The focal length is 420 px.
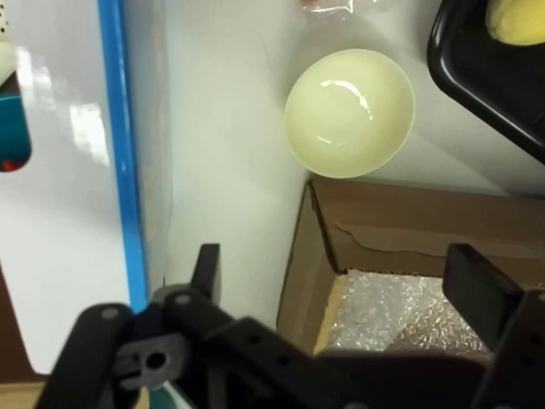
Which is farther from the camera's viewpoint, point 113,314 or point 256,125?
point 256,125

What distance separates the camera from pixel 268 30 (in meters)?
0.270

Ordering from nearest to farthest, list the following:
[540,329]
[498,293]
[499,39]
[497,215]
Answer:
[540,329] < [498,293] < [499,39] < [497,215]

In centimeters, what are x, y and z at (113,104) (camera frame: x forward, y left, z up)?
(12.6, 4.9, 3.1)

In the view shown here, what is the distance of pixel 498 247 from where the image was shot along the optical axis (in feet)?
0.885

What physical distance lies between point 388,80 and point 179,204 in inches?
6.96

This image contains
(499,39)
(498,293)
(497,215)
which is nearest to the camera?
(498,293)

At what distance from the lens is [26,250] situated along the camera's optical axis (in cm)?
14.7

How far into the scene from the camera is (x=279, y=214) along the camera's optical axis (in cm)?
33.8

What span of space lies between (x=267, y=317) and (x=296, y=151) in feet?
0.589

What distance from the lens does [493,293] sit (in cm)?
13.1

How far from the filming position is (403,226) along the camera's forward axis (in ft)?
0.895

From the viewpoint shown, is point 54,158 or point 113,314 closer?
point 113,314

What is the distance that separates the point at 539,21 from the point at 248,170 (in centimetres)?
19.8

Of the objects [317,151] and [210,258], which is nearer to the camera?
[210,258]

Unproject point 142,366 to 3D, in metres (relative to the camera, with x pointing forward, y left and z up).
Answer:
(0.111, 0.035, -0.044)

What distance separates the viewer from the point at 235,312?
0.386 m

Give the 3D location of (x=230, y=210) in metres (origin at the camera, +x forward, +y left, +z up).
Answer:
(0.333, 0.034, -0.005)

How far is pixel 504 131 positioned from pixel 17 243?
0.977 ft

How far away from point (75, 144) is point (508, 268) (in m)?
0.239

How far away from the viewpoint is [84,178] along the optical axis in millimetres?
136

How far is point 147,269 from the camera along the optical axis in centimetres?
16.0

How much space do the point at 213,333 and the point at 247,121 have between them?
22.1cm
